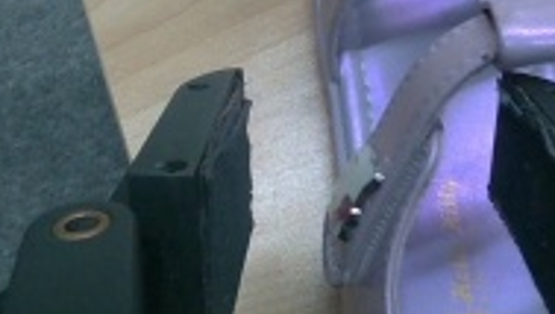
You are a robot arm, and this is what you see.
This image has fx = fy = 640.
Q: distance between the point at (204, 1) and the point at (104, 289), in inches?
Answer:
4.9 in
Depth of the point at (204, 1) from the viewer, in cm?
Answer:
18.0 cm
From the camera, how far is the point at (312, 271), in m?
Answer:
0.156 m
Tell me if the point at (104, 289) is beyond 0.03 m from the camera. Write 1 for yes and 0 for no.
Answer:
1
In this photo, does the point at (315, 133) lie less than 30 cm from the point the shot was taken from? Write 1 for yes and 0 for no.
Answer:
1
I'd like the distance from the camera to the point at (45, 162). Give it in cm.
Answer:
84.0 cm
